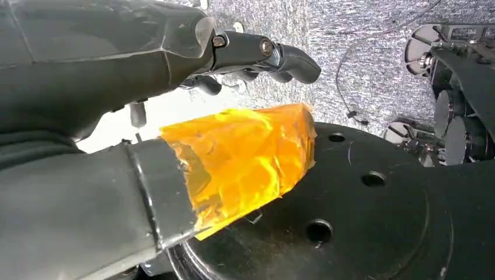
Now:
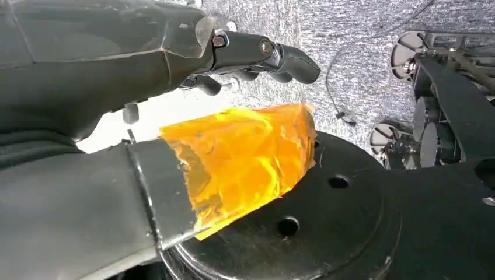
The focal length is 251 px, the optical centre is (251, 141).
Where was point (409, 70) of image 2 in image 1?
[425, 65]
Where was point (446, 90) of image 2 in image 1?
[471, 82]
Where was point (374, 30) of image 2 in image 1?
[386, 25]
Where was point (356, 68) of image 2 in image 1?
[368, 65]
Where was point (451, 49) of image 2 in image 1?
[471, 41]
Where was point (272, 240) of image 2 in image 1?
[301, 248]
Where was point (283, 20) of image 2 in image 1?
[291, 19]
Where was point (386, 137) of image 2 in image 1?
[401, 136]
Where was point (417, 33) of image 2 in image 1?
[432, 26]
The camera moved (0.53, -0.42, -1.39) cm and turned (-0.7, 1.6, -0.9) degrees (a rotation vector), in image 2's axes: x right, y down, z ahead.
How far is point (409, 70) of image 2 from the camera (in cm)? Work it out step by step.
Same point in image 1: (425, 65)
Lens distortion: small
Without the rotation = (425, 65) rotated by (0.7, -1.6, 0.9) degrees = (417, 66)
Shift in x = 417 − 409 = 8 px, too small to triangulate
Depth ≈ 47.5 cm
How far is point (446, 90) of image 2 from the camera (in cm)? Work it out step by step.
Same point in image 1: (471, 82)
Lens distortion: small
Without the rotation = (471, 82) rotated by (0.7, -1.6, 0.9) degrees = (460, 84)
Shift in x = 460 − 446 = 14 px
Pixels from centre = 460 − 251 = 209 px
Depth = (focal length × move right − pixels from centre × move ahead) / shift = (251 × 0.53 − 209 × (-1.39)) / 14 = (133.03 − (-290.51)) / 14 = 423.54 / 14 = 30.3 cm
